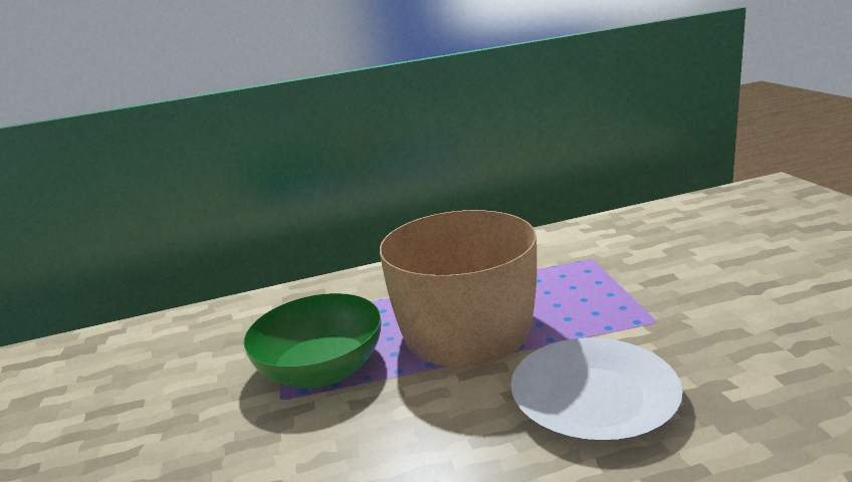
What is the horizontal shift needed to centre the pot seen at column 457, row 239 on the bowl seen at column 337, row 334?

9.5 inches

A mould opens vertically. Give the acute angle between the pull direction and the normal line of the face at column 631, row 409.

0°

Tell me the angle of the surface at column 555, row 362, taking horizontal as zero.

27°

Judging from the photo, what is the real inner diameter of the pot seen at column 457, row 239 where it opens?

9.3 inches

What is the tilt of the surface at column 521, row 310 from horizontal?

83°

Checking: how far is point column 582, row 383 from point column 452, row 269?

13.1 inches

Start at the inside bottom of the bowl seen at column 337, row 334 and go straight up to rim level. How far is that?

2.4 inches

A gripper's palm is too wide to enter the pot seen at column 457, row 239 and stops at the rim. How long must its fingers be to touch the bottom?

6.4 inches

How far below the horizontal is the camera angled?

24°

